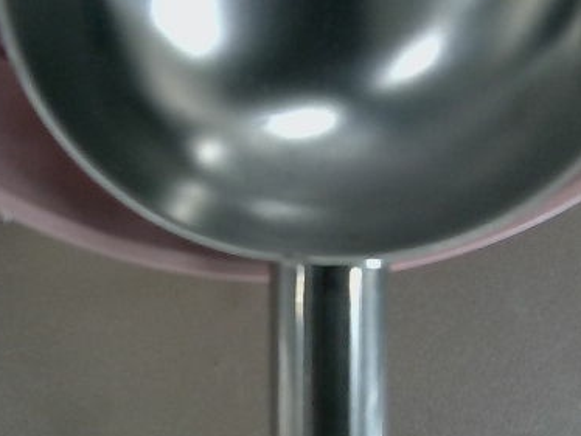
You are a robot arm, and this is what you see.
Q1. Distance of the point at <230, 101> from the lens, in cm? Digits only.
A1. 12.1

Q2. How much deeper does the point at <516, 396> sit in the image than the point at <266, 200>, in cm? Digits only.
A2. 14.0

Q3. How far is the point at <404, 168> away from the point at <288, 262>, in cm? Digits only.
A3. 2.9

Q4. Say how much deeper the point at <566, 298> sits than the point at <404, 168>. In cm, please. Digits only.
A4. 13.0

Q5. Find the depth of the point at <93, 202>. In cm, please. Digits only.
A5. 11.8

